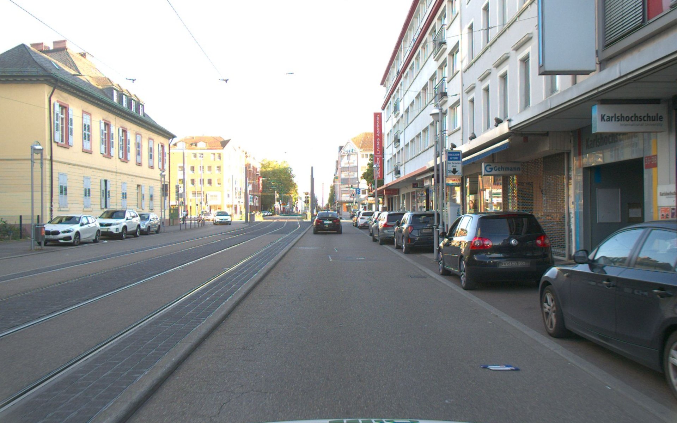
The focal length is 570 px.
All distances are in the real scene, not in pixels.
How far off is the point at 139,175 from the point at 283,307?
143ft

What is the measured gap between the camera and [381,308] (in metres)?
9.08

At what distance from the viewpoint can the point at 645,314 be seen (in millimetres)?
5009

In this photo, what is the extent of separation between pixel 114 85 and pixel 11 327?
43.3m

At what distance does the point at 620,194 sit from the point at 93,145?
3522 centimetres

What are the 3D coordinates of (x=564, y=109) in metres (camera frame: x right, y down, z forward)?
(4.77, -2.03, 12.33)

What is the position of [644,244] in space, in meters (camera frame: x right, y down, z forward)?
(2.78, 0.32, 5.27)

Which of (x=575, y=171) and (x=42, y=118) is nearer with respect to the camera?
(x=575, y=171)

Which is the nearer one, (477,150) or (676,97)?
(676,97)

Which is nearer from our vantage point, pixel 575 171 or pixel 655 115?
pixel 655 115

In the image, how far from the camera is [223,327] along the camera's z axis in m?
7.55

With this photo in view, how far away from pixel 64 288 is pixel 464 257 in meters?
7.90

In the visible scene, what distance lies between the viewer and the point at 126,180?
46140 mm

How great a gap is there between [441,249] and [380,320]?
21.1 ft

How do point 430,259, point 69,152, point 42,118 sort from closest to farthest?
1. point 430,259
2. point 42,118
3. point 69,152

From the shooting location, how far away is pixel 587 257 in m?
6.07

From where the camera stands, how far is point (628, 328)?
5.34 meters

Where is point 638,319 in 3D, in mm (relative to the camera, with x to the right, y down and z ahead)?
(2649, 954, 5119)

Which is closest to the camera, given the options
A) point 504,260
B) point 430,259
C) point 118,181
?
point 504,260

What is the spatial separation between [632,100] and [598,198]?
4329 mm

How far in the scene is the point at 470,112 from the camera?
2726 cm

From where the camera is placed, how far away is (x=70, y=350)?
6.03 meters

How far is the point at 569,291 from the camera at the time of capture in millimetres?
6633
